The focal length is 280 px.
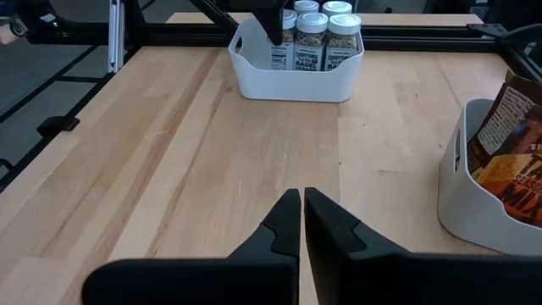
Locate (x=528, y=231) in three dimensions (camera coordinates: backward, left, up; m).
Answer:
(-0.224, -0.212, -0.064)

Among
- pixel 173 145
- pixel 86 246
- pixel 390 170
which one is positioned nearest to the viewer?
pixel 86 246

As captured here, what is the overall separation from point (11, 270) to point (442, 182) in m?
0.461

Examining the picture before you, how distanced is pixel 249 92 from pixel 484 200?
1.085ft

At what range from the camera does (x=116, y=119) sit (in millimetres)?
432

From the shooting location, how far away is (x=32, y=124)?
5.718ft

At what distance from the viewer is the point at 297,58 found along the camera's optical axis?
1.381ft

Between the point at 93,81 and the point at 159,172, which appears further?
the point at 93,81

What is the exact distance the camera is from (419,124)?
0.390 metres

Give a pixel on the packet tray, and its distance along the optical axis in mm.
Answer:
(474, 203), 233 mm

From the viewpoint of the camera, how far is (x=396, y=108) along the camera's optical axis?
1.366ft

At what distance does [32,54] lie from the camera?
2454mm

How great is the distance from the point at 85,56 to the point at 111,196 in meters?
2.628

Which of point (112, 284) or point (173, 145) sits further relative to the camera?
point (173, 145)

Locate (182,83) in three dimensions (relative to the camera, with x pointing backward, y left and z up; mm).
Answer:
(-493, 163, 127)

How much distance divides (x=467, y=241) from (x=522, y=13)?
237.8cm

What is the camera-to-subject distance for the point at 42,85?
6.774 ft

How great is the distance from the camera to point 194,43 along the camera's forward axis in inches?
23.05
